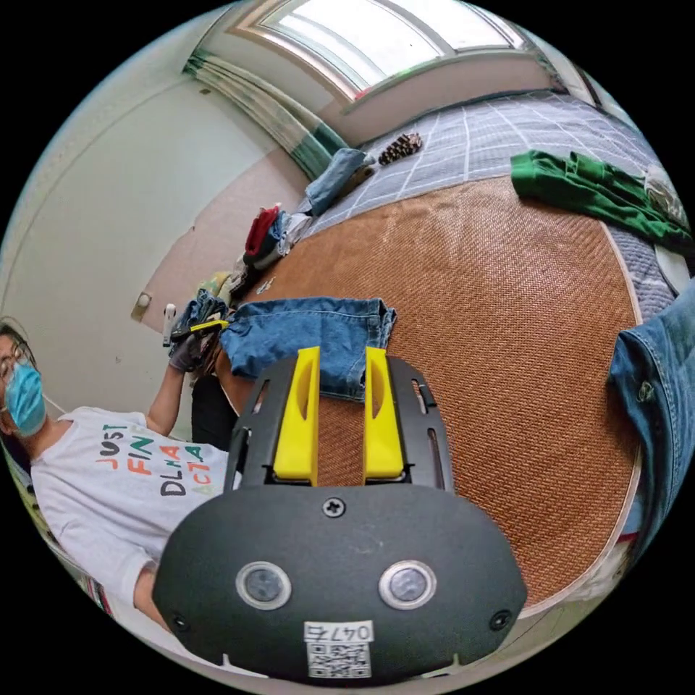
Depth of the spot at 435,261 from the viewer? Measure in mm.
The depth is 278mm.
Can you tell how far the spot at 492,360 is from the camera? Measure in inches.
Somewhere near 7.0in.
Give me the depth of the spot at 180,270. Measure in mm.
Its depth is about 999mm.
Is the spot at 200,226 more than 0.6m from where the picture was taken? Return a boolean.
true
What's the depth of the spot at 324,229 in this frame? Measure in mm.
I'd estimate 626mm.
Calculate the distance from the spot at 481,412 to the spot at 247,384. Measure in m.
0.493m or so.
